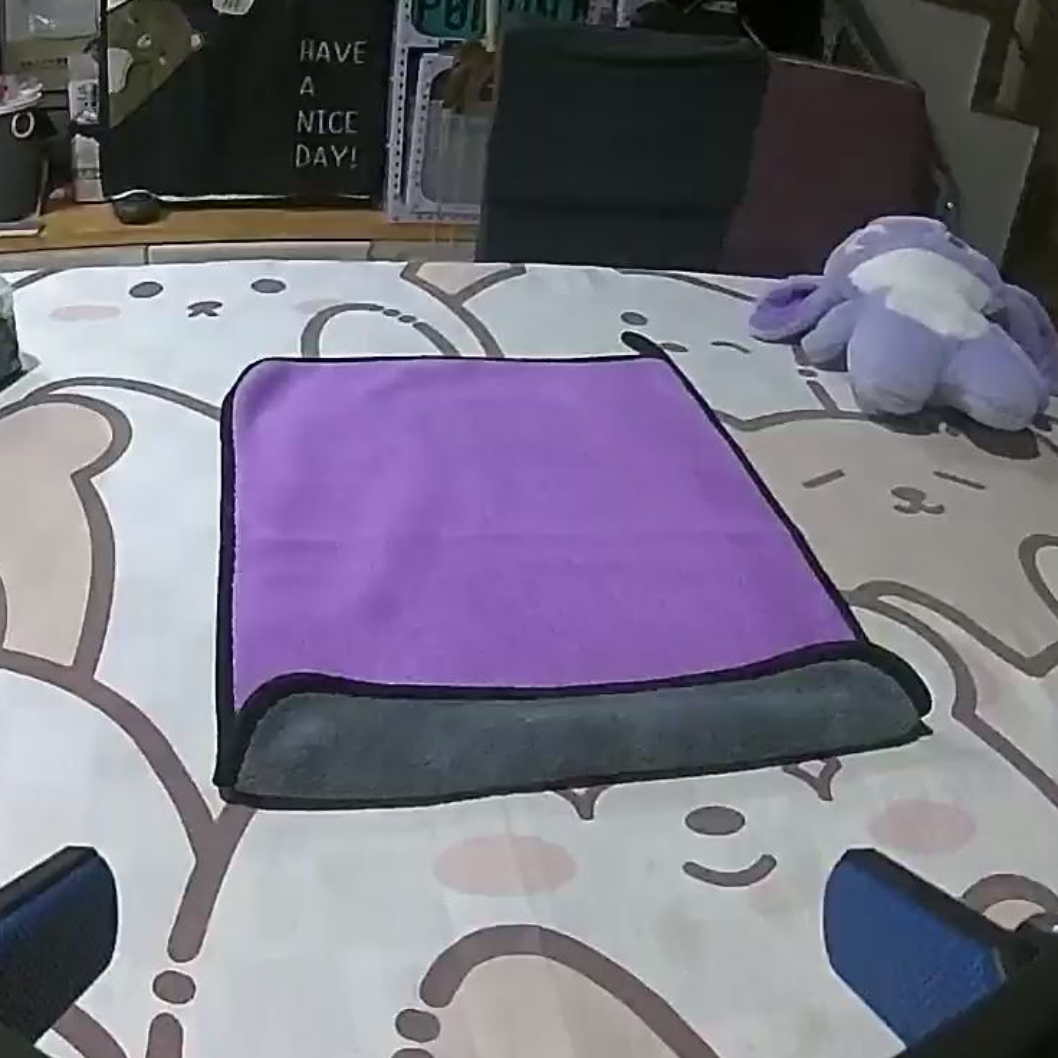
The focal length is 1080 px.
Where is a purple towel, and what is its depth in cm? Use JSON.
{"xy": [485, 574], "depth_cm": 50.0}
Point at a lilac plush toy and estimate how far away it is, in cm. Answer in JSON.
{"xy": [923, 321], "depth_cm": 66.0}
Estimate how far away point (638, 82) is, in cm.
129.3
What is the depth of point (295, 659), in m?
0.442
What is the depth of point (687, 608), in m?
0.496
